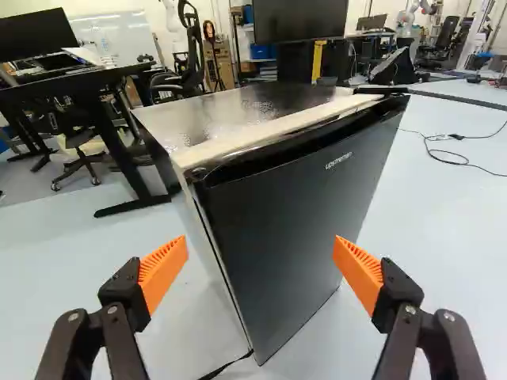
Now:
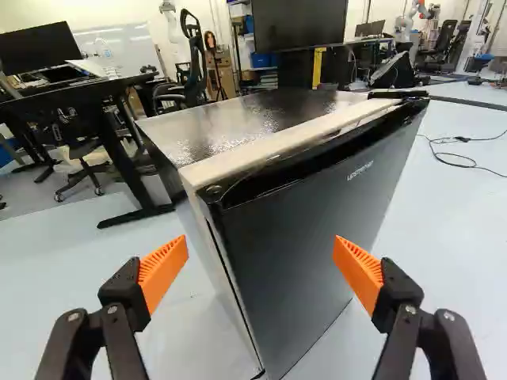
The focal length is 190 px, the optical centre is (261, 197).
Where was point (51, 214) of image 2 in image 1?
[47, 203]
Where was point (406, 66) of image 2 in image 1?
[406, 62]
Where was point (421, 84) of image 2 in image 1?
[420, 80]
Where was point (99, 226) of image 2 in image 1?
[96, 215]
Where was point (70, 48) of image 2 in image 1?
[66, 35]
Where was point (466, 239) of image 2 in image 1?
[452, 233]
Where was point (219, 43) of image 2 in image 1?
[218, 32]
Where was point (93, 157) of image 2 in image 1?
[89, 146]
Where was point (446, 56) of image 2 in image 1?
[447, 53]
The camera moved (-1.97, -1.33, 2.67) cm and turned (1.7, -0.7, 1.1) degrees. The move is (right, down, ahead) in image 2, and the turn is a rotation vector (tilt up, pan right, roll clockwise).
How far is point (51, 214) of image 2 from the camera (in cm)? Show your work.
In image 1: (47, 203)
Lens distortion: too large to triangulate
Estimated depth ≈ 158.4 cm
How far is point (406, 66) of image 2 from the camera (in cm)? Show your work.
In image 1: (406, 62)
Lens distortion: small
Corrected for the turn = (406, 62) rotated by (-1.7, 0.7, -1.1) degrees = (404, 66)
Shift in x = 404 - 406 = -2 px, too small to triangulate
Estimated depth ≈ 399.9 cm
